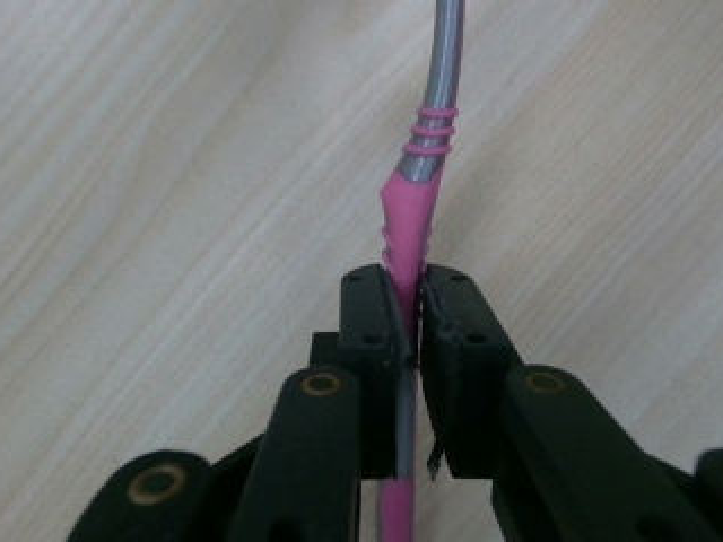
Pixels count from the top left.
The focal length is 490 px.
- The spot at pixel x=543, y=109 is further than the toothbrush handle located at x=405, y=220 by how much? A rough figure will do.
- 44 mm.
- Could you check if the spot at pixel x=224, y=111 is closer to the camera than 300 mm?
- Yes.
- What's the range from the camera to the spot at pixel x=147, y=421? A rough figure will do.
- 145 mm.
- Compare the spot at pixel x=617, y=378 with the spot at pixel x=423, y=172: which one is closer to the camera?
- The spot at pixel x=423, y=172.
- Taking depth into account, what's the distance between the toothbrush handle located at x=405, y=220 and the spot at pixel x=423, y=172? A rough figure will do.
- 10 mm.
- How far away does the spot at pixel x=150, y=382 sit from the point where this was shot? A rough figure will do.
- 145 mm.
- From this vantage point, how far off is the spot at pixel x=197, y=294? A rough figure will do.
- 145 mm.
